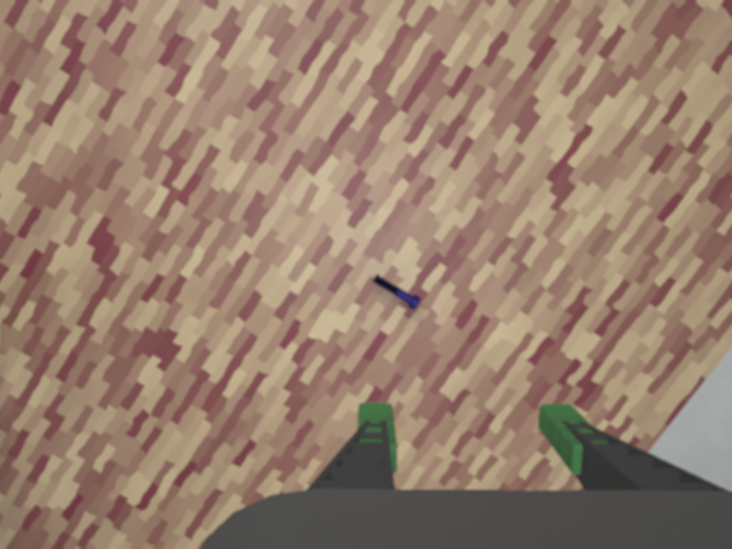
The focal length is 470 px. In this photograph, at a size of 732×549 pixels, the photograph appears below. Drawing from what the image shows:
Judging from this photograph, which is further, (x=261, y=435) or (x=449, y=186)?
(x=261, y=435)

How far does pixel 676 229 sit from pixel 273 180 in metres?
0.33

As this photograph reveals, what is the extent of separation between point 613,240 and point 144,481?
448 mm

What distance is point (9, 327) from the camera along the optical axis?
0.39m

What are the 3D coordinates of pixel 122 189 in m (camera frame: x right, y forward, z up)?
(-0.190, 0.372, 0.066)

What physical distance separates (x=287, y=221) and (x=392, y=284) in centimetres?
9.8

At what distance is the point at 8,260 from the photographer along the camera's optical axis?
37.8cm

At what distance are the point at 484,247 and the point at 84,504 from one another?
40.6cm

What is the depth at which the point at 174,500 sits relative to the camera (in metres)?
0.41

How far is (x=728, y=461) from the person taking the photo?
1.33m

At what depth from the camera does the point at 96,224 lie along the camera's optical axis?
1.233 ft

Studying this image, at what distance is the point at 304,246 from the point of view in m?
0.38

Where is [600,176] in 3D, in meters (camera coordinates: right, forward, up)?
(0.190, 0.382, 0.080)

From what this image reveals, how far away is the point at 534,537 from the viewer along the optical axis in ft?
0.21

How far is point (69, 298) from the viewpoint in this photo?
384 millimetres

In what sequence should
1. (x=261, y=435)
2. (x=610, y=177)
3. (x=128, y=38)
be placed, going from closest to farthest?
(x=128, y=38) → (x=610, y=177) → (x=261, y=435)
